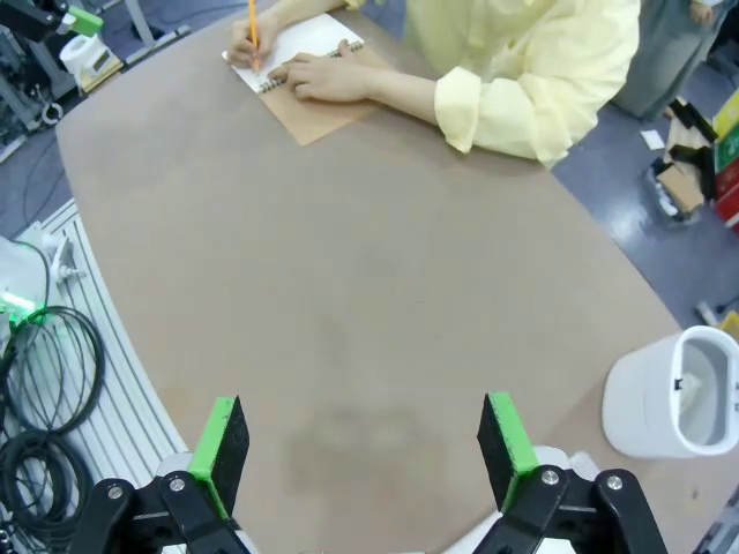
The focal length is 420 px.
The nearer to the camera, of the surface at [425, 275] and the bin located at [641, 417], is the bin located at [641, 417].
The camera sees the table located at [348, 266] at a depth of 49.7 centimetres.
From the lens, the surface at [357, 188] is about 53.4 centimetres away.
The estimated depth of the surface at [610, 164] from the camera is 167.4 centimetres.
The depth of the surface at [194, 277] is 48.8 centimetres.
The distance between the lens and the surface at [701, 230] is 157.7 centimetres.
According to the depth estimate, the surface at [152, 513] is 8.3 centimetres from the camera.
